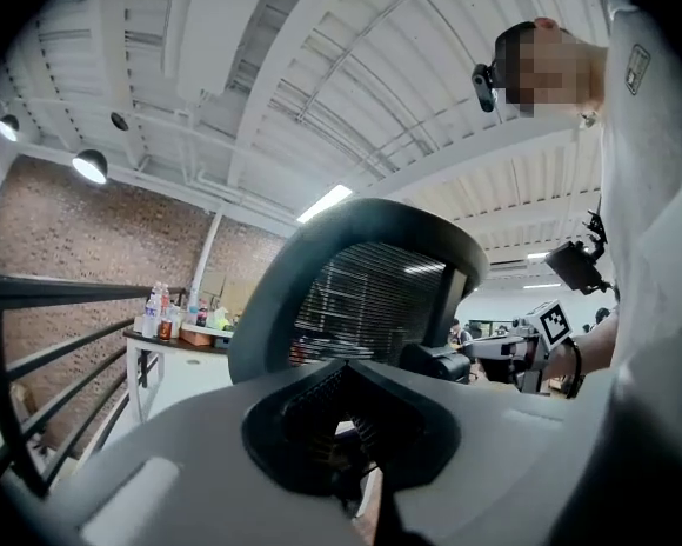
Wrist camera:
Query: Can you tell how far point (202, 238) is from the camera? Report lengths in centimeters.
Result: roughly 259.2 centimeters
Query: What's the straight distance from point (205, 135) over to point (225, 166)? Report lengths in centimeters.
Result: roughly 106.1 centimeters
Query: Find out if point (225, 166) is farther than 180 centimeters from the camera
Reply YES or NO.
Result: YES
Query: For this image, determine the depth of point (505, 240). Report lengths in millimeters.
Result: roughly 3055 millimeters
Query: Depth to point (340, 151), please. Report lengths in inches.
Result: roughly 79.2 inches
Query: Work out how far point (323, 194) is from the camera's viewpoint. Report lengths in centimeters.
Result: roughly 207.7 centimeters
